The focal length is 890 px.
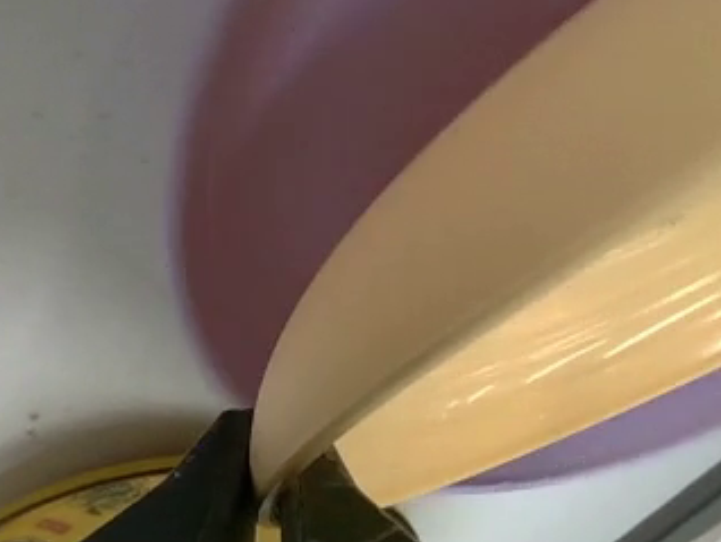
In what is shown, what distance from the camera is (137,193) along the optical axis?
0.18 meters

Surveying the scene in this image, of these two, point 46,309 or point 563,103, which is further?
point 46,309

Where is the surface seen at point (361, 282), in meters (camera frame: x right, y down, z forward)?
(0.000, 0.001, 0.088)

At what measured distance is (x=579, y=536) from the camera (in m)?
0.32

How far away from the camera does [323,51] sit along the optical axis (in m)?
0.17

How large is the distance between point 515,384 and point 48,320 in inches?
4.23

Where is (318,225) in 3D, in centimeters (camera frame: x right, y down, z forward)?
(-0.9, -1.0, 19.5)

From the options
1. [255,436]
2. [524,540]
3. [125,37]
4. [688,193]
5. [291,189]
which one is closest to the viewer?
[688,193]

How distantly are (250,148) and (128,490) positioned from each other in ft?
0.35

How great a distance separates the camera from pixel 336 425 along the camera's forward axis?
0.321 feet

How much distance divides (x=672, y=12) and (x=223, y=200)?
12.3cm

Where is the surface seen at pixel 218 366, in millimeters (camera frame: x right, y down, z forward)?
(-35, 24, 216)

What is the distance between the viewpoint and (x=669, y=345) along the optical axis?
0.21 m

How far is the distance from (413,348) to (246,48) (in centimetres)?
9.8

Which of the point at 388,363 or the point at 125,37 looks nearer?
the point at 388,363

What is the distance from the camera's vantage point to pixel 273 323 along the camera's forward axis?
0.692 feet

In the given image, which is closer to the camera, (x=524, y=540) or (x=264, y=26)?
(x=264, y=26)

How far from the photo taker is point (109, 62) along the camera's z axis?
159mm

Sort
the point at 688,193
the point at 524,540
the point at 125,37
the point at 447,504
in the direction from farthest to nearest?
the point at 524,540 → the point at 447,504 → the point at 125,37 → the point at 688,193

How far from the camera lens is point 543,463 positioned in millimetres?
267

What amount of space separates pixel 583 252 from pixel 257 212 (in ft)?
0.40

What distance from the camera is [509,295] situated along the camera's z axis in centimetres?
7.6

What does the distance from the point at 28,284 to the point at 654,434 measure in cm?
19.1
